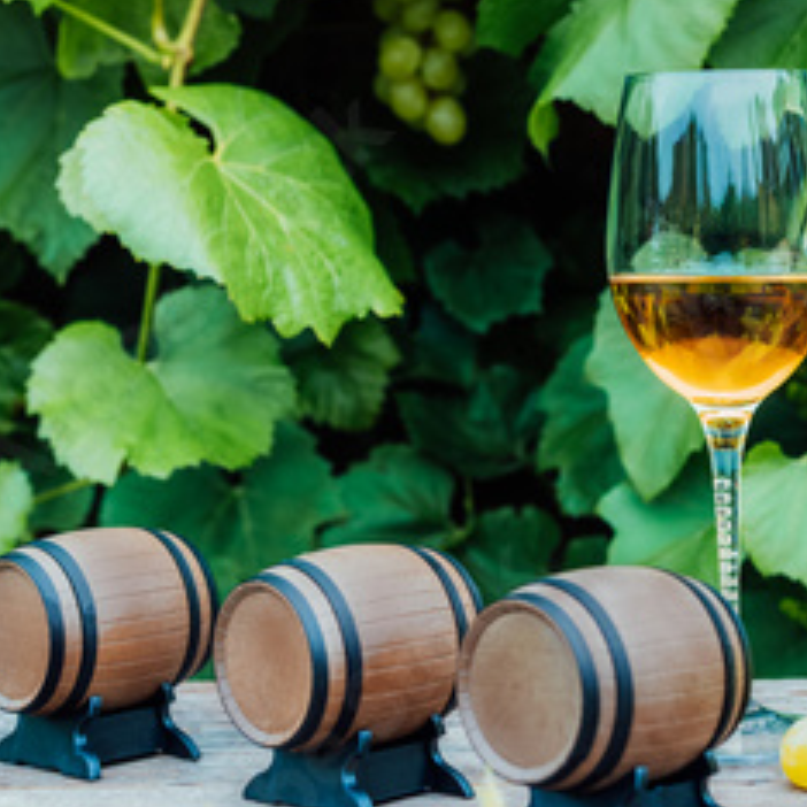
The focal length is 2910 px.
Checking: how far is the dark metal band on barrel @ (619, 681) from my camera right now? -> 71.4 cm.
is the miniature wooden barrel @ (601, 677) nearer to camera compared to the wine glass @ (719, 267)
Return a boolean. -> True
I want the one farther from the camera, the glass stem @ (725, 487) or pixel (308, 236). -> Pixel (308, 236).
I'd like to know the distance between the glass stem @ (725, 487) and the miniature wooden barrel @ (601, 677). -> 14.7 cm.
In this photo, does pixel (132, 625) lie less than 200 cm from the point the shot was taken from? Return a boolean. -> True
